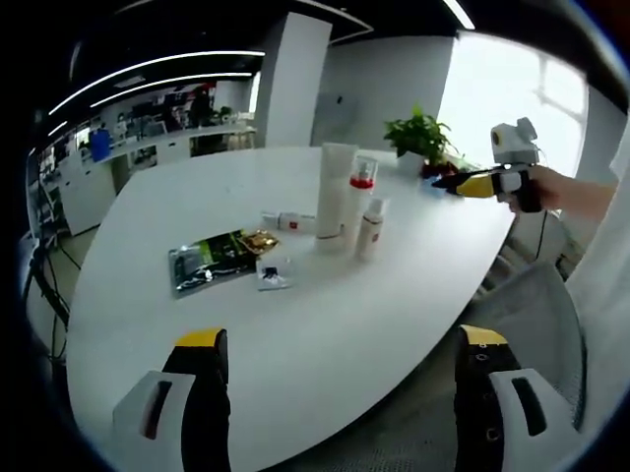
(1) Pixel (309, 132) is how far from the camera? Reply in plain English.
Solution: The distance from the camera to pixel (309, 132) is 270.7 cm.
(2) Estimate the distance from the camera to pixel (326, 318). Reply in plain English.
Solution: The distance between the camera and pixel (326, 318) comes out to 25.5 cm.
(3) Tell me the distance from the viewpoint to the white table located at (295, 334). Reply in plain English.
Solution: The camera sees the white table located at (295, 334) at a depth of 22.7 cm.
